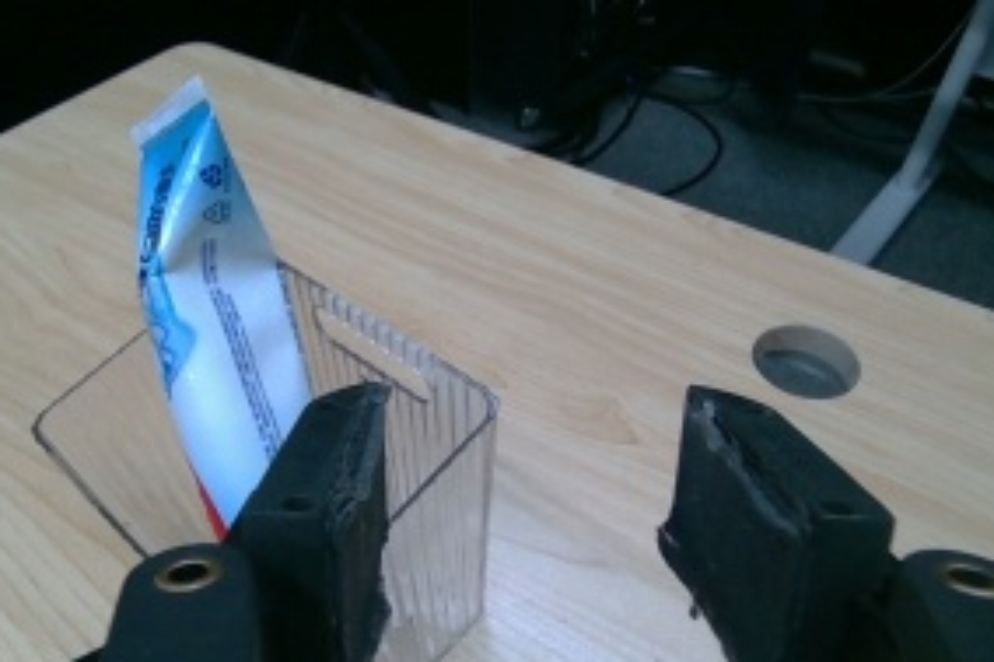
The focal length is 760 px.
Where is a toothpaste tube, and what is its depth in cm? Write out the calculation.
Position in the image: (218, 306)
Opposite edges: (148, 324), (283, 288)
Size in pixels = sqrt((283 - 148)^2 + (324 - 288)^2) = 140 px
Physical size ≈ 4.3 cm
Depth = focal length * physical size / size in pixels = 760 * 4.3 / 140 = 23.3 cm
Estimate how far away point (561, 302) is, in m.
0.400
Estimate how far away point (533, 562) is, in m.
0.302
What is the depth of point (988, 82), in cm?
169.8
